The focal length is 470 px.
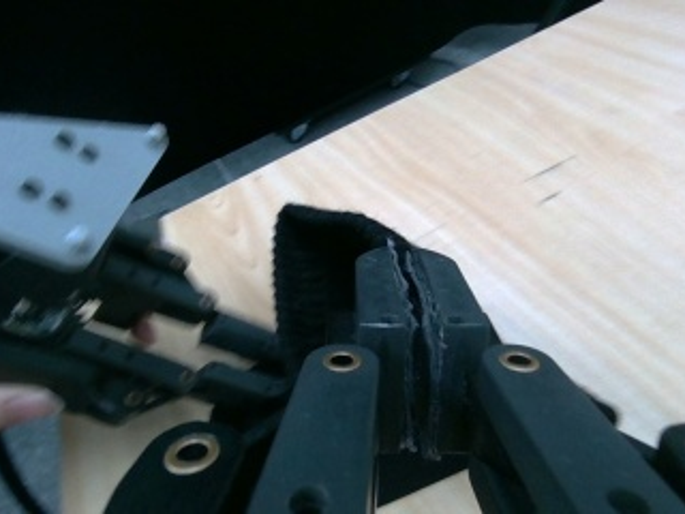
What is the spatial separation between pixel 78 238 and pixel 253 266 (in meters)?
0.158

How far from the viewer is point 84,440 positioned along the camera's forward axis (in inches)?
9.39

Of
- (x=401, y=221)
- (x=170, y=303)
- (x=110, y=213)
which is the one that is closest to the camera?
(x=110, y=213)

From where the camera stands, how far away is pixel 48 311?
167mm

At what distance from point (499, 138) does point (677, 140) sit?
10.7 centimetres

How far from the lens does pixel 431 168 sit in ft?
1.043

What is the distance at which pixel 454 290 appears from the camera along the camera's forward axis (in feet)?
0.290

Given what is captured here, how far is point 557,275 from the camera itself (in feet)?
0.769

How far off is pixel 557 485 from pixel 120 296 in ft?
0.633

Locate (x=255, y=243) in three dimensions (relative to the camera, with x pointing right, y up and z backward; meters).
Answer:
(-0.057, 0.009, -0.310)

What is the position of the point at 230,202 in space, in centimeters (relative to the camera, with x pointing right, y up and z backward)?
(-8.3, 4.0, -34.8)

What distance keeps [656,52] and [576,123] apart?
11.0cm

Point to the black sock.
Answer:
[309, 266]

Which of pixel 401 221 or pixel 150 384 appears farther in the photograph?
pixel 401 221

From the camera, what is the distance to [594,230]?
0.814ft

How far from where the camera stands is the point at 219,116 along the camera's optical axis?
0.811m

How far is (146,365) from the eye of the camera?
18.1 cm

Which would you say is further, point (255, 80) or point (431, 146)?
point (255, 80)
